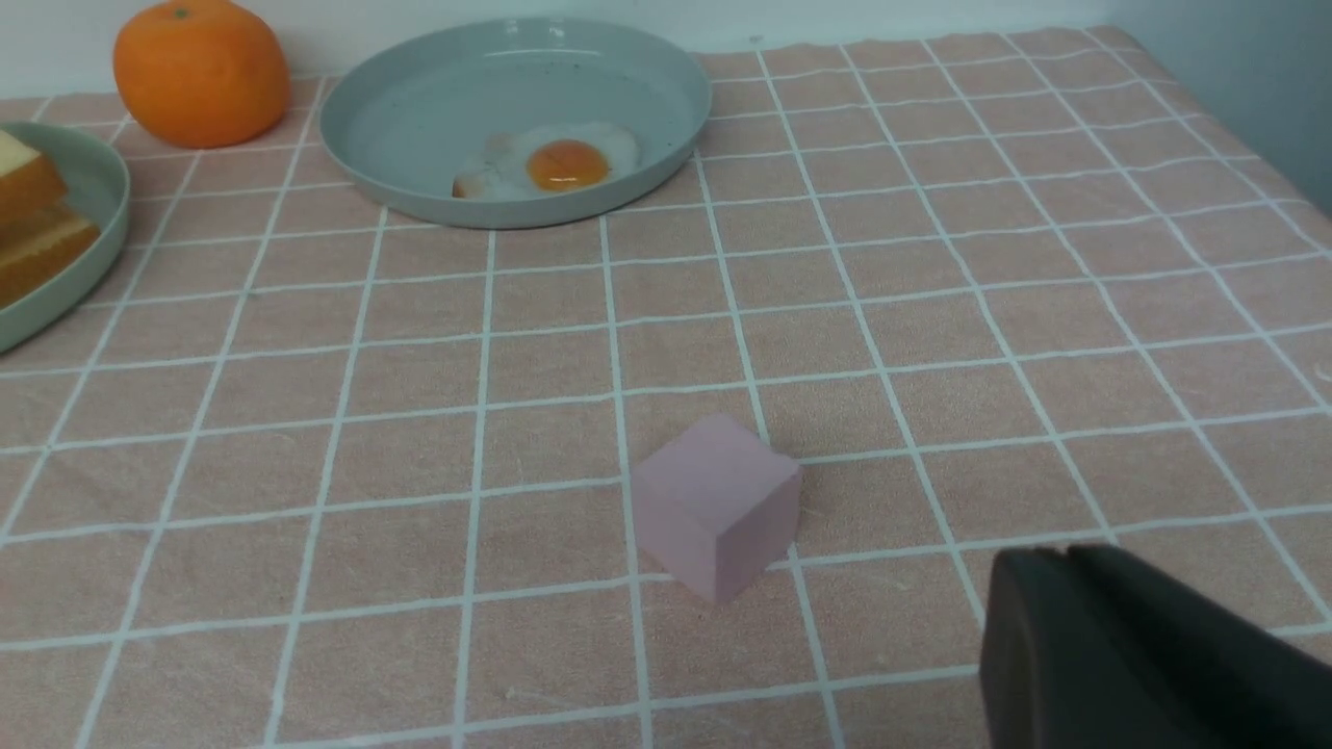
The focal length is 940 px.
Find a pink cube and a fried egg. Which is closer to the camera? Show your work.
Pink cube: pixel (714, 485), depth: about 25.5 cm
Fried egg: pixel (553, 159), depth: about 43.3 cm
Depths: 25.5 < 43.3
Closer to the camera: pink cube
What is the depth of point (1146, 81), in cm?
50.6
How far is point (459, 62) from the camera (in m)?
0.516
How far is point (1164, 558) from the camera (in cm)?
28.0
